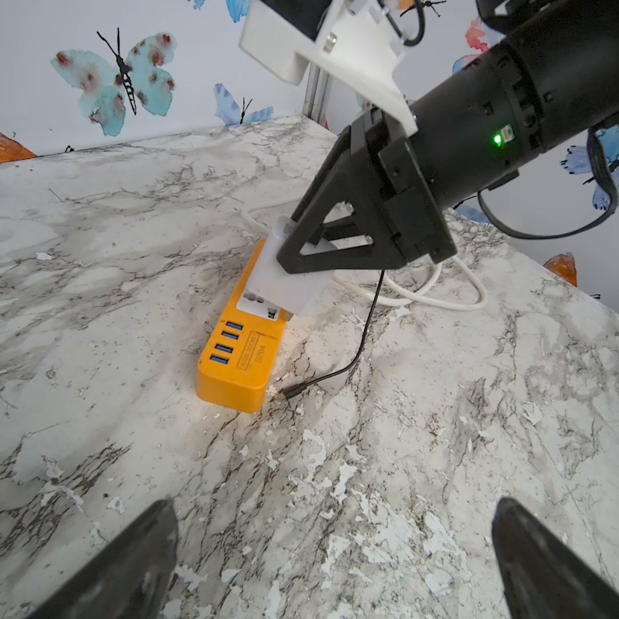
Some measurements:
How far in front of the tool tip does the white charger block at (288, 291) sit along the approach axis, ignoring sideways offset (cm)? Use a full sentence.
The gripper's remaining advance to be level with the white charger block at (288, 291) is 14.8 centimeters.
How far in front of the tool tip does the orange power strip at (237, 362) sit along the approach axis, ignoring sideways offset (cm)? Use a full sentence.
The gripper's remaining advance to be level with the orange power strip at (237, 362) is 13.3 centimeters.
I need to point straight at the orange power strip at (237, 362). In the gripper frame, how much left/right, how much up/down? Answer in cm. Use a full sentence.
The alignment correction needed for the orange power strip at (237, 362) in the gripper's frame is 6.2 centimeters left and 4.4 centimeters down.
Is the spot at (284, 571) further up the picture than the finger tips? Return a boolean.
False.
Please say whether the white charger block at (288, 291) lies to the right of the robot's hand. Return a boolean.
False
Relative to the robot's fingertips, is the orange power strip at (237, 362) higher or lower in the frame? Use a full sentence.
The orange power strip at (237, 362) is higher in the frame.
